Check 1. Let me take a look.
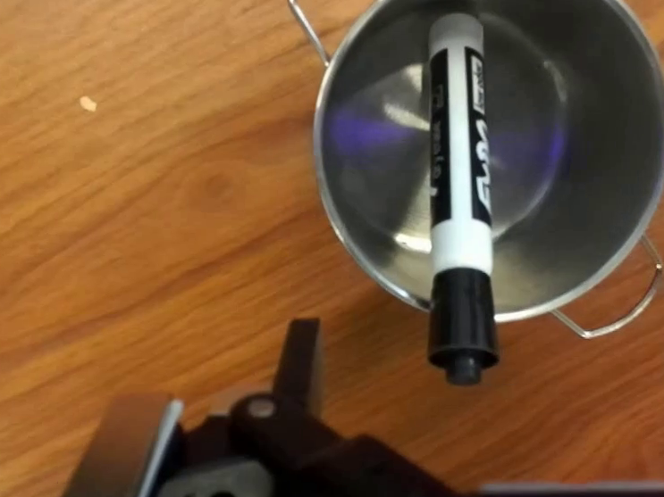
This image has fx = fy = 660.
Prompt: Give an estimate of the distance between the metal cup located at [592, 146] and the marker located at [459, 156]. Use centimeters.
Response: 5.4

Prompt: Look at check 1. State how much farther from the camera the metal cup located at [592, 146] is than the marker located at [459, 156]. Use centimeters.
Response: 3.1

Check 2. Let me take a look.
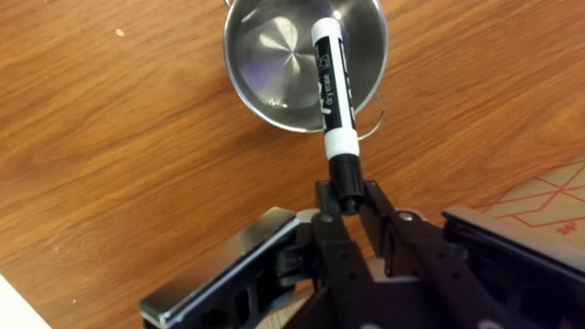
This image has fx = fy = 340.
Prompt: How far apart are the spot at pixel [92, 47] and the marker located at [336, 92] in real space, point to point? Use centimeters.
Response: 17.8

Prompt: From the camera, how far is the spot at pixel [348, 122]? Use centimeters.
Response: 16.4

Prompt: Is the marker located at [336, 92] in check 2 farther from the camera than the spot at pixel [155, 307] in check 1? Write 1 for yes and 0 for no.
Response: 0

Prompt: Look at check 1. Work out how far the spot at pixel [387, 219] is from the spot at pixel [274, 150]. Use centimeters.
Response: 4.6

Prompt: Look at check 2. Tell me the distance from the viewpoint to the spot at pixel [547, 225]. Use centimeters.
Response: 26.3

